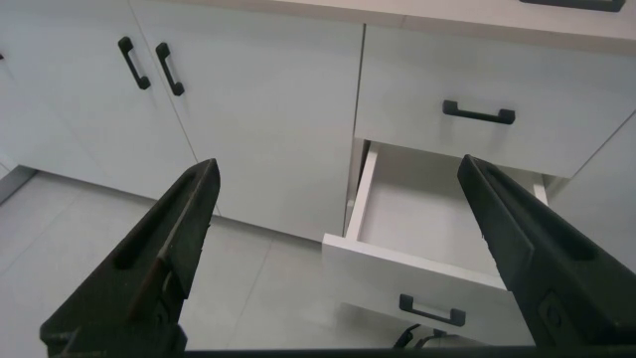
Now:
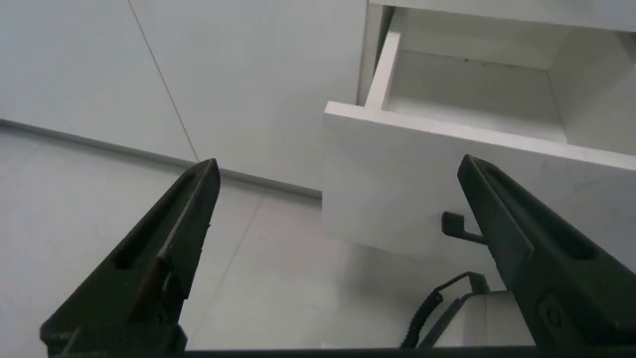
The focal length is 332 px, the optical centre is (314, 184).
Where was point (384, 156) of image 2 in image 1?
[360, 267]
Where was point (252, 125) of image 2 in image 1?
[267, 197]
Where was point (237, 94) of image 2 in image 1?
[255, 178]
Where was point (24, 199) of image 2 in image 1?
[74, 243]
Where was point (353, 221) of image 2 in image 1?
[343, 294]
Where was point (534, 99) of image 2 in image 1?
hidden
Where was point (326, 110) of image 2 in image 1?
[324, 244]
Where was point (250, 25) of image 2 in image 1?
[269, 140]
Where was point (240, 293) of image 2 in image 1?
[256, 325]
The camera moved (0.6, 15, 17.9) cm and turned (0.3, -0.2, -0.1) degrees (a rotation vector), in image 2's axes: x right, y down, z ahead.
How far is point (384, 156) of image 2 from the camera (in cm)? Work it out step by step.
In image 1: (360, 267)
Lens distortion: small
Without the rotation = (360, 267) rotated by (-0.3, 0.2, 0.1) degrees = (361, 269)
Shift in y = 269 - 156 = 113 px
Pixels from centre = 269 - 184 = 85 px
Depth = (focal length * move down - pixels from centre * move ahead) / shift = (332 * 15 - 85 * 17.9) / 113 = (4980 - 1521.5) / 113 = 3458.5 / 113 = 30.6 cm
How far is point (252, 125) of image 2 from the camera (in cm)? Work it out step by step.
In image 1: (267, 197)
Lens distortion: small
Without the rotation = (267, 197) rotated by (-0.3, 0.2, 0.1) degrees = (268, 199)
Shift in y = 199 - 125 = 74 px
Pixels from centre = 199 - 184 = 15 px
Depth = (focal length * move down - pixels from centre * move ahead) / shift = (332 * 15 - 15 * 17.9) / 74 = (4980 - 268.5) / 74 = 4711.5 / 74 = 63.7 cm
